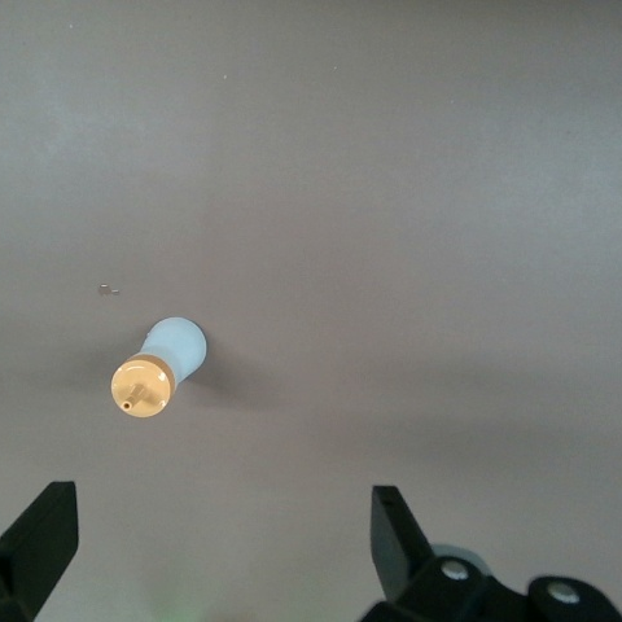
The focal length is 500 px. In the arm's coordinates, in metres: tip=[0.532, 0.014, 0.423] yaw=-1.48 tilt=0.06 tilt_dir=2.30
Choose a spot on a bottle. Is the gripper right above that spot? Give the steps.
Bottle: at (144, 382)
Where the gripper would land: (265, 309)
Gap right in the picture ≈ -0.102 m
Gap up in the picture ≈ -0.041 m
Picture right, in the arm's axes = (cos(yaw), sin(yaw)) = (cos(-1.48), sin(-1.48)) = (0.091, -0.996)
Picture up, in the arm's axes = (-sin(yaw), cos(yaw)) = (0.996, 0.091)
Move = gap right × picture right + gap up × picture up = -0.102 × (0.091, -0.996) + (-0.041) × (0.996, 0.091) = (-0.050, 0.098) m
New position = tip + move = (0.532, 0.014) + (-0.050, 0.098) = (0.482, 0.112) m
Length of the move = √((-0.050)² + 0.098²) = 0.110 m
Lined up (within 0.02 m)? 0.110 ≥ 0.02, so no
